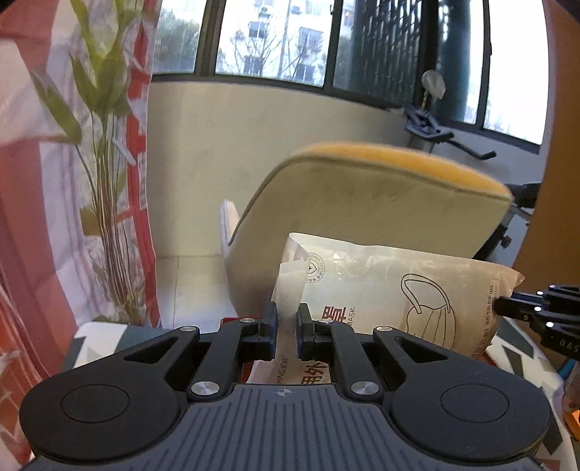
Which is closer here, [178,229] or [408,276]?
[408,276]

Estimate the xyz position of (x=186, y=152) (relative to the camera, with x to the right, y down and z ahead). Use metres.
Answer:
(-0.523, -0.490, 1.315)

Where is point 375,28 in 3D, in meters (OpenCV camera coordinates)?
(0.622, -1.503, 1.350)

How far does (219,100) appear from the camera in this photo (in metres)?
1.236

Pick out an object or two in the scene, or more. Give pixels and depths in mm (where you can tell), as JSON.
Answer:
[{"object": "tall green leafy plant", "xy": [105, 152], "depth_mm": 404}, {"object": "red-and-white patterned curtain", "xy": [22, 188]}]

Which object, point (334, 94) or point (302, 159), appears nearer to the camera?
point (302, 159)

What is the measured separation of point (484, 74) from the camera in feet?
3.490

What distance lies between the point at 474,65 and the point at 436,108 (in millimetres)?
465

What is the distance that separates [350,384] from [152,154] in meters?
1.496

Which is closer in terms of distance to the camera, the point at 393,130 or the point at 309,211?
the point at 309,211

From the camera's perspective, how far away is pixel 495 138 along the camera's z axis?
1058mm

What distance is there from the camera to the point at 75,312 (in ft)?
1.138

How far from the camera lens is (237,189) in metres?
1.486

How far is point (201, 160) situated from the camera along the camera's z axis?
1356mm

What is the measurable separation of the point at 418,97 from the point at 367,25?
637 millimetres

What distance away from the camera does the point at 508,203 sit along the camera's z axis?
31.7 cm

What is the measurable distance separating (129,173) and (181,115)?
0.876m

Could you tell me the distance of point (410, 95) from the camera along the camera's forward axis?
5.398 feet
